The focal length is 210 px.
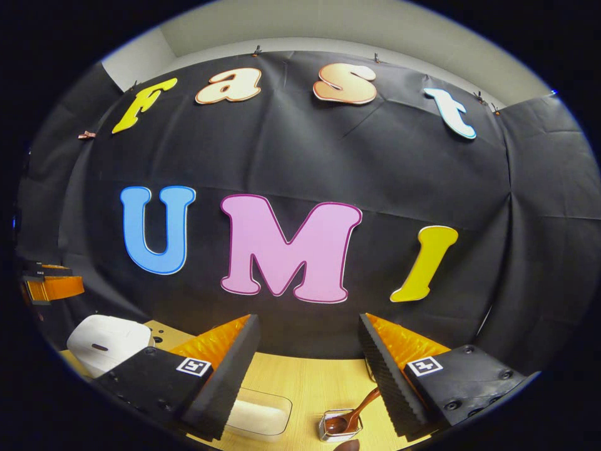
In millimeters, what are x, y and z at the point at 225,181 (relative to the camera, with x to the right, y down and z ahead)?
(-193, -130, 485)

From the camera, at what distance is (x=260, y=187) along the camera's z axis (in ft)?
1.61

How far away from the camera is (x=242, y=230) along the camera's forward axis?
48.9cm

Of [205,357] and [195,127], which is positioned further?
[195,127]

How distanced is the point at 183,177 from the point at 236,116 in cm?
24.8

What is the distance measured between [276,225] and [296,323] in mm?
345

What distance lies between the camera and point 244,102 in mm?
488

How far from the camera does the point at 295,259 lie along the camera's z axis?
500mm

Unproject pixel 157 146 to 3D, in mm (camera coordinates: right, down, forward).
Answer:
(-452, -286, 472)

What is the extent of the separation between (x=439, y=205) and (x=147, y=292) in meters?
1.03

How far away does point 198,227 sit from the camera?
48.9cm

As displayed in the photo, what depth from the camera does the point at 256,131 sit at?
1.616ft

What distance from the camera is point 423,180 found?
50.2 centimetres

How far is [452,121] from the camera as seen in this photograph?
0.50 m

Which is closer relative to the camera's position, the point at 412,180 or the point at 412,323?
the point at 412,180

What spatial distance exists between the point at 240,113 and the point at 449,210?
28.20 inches

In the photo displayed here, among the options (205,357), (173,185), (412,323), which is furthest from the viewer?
(412,323)

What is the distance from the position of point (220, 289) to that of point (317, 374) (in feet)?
1.52

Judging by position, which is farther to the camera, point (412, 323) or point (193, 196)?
point (412, 323)

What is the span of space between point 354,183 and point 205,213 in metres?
0.40

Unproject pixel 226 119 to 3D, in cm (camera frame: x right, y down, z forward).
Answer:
(-21.5, -35.3, 48.5)

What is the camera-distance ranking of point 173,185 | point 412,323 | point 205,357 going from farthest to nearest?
point 412,323
point 173,185
point 205,357

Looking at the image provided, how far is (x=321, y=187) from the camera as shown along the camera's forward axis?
0.50 metres
